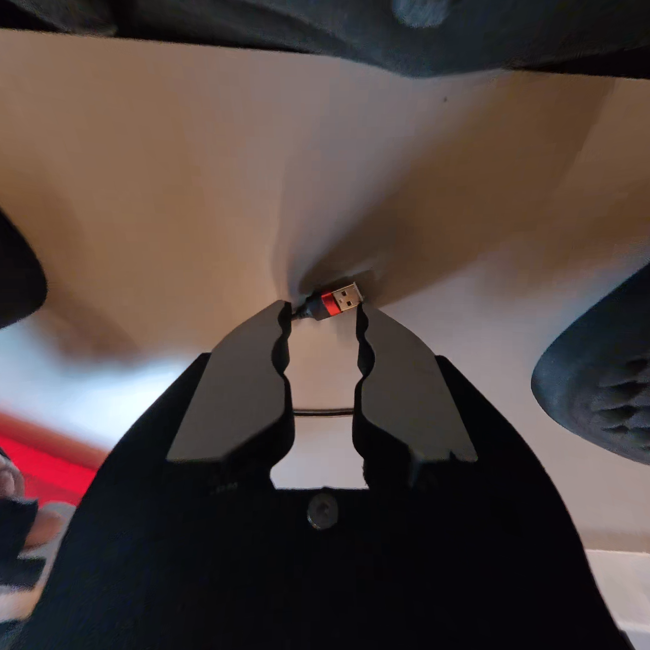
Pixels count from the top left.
- the spot at (227,474) / the USB plug at (340,301) distance (mm): 90
- the spot at (322,23) → the spot at (422,292) length (mm): 107
- direct distance the spot at (580,525)–the spot at (256,176) (mm): 353
- the USB plug at (340,301) depth from viewpoint (mm): 134
- sensor-to-spot at (256,176) distance (mm): 121
- farther from lens, the spot at (322,23) or the spot at (261,575): spot at (322,23)
- more distant of the spot at (422,292) / the spot at (580,525): spot at (580,525)
- Euclidean distance the spot at (261,575) to the spot at (112,196) (mm): 170
